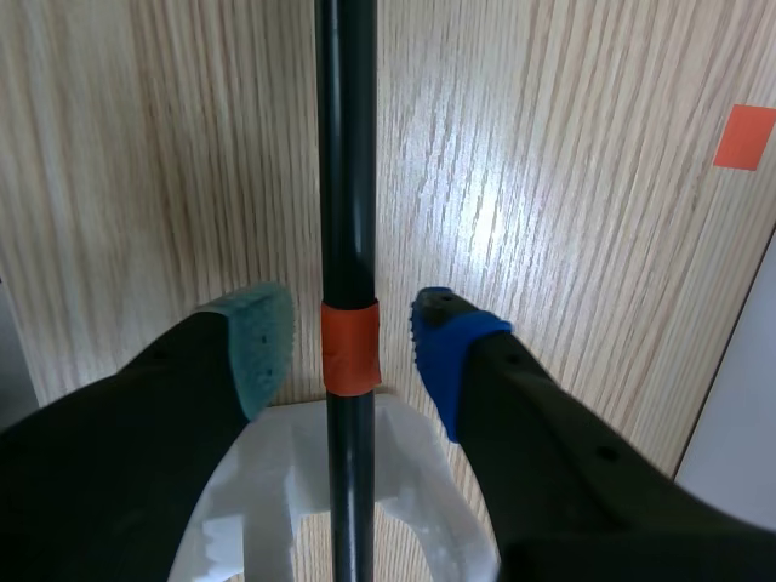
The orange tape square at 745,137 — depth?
0.148 m or so.

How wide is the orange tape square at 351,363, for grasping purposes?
Just about 0.011 m.

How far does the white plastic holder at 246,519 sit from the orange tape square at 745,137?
About 0.182 m apart.

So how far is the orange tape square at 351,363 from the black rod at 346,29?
About 0.060 m, straight-line.

